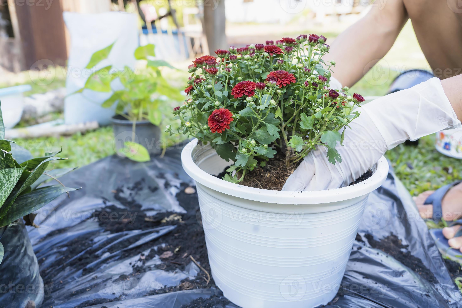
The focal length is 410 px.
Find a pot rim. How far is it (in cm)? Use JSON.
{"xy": [279, 194], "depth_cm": 61.6}
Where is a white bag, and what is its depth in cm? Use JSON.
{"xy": [81, 53], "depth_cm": 142.2}
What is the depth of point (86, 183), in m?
1.055
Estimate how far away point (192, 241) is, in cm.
87.7
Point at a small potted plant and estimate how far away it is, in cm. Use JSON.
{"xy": [134, 101], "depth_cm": 123.8}
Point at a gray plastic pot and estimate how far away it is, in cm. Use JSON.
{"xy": [141, 134], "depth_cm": 123.7}
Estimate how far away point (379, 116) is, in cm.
67.4
